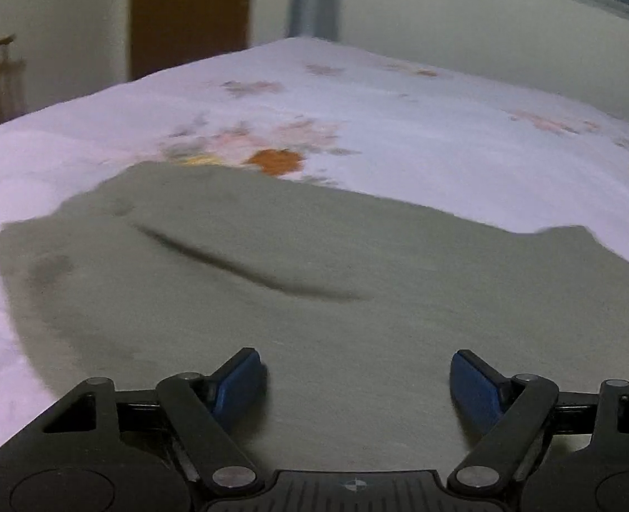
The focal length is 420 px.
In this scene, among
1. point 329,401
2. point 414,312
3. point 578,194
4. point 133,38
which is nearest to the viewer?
point 329,401

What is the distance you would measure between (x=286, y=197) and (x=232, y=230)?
5.4 centimetres

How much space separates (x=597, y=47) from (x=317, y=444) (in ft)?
5.818

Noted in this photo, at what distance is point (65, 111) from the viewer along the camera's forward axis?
1.642ft

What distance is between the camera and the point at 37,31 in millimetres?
1423

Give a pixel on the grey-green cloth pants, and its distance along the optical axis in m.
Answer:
(357, 316), 0.190 m

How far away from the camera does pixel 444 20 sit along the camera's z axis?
1.399 m

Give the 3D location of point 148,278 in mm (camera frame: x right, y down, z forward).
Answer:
(-84, 11, 198)

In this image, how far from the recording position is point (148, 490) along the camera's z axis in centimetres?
5.5

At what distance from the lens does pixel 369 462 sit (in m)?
0.126

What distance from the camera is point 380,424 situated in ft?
0.458

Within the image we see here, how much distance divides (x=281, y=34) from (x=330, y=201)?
5.436 ft

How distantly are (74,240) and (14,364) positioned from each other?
0.076m

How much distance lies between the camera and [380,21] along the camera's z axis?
4.900 ft

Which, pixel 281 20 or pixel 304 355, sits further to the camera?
pixel 281 20

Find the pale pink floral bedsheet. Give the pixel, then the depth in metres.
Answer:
(438,134), 0.485 metres

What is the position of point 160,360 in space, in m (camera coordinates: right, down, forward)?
(-0.064, 0.042, 0.158)

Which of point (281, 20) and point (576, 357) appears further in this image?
point (281, 20)

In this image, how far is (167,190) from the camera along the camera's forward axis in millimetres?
261
